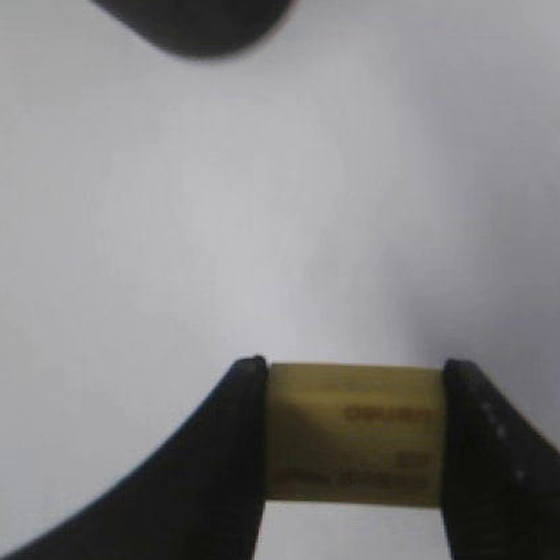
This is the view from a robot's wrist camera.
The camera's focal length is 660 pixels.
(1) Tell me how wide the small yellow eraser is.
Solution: 2.8 cm
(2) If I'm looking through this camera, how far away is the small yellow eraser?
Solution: 10.4 cm
